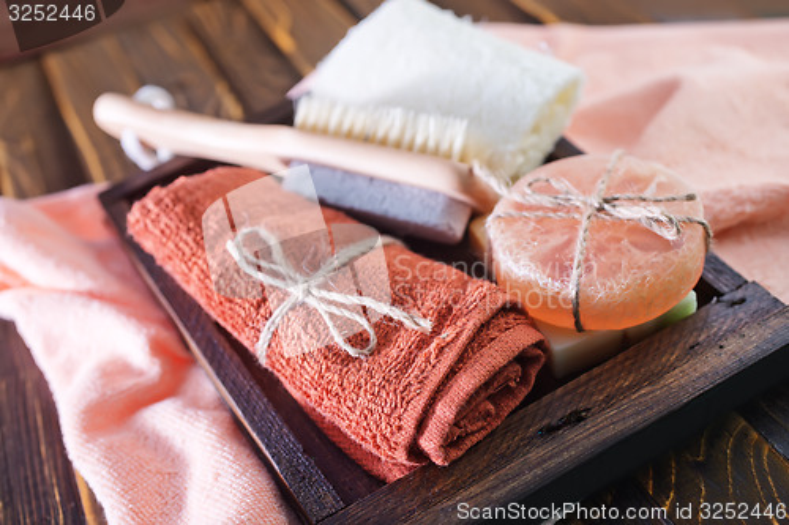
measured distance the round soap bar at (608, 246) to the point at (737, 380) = 58 mm
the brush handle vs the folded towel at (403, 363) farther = The brush handle
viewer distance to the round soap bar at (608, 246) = 359 mm
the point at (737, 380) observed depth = 356 mm
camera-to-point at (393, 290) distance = 370 mm
